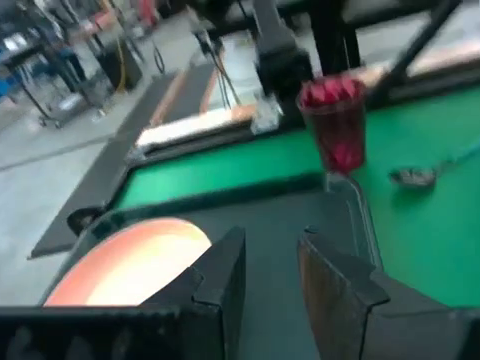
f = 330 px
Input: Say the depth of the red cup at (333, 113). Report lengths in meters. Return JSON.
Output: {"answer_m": 0.397}
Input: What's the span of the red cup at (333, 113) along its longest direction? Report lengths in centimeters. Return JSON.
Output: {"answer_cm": 13.0}
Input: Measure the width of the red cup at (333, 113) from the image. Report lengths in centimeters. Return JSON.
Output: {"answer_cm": 7.2}
